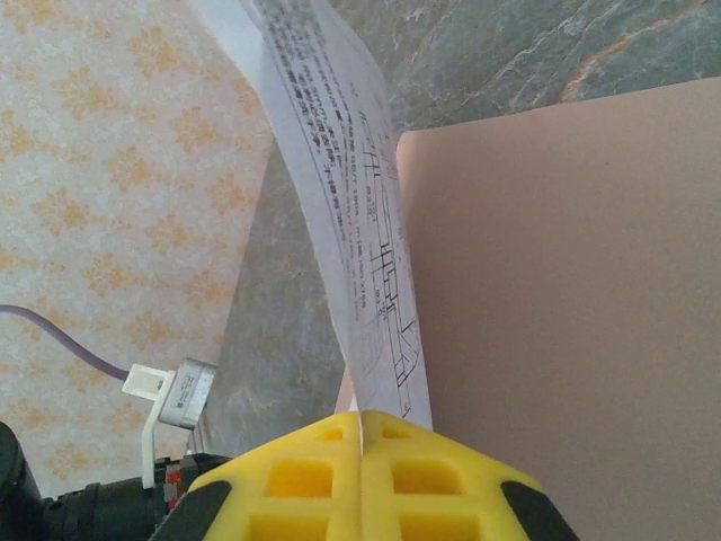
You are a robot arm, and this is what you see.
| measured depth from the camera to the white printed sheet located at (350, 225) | 0.09 m. |
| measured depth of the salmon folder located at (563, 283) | 0.16 m. |
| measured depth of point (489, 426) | 0.18 m. |
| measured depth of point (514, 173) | 0.20 m. |
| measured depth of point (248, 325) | 0.52 m. |
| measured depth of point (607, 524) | 0.13 m. |
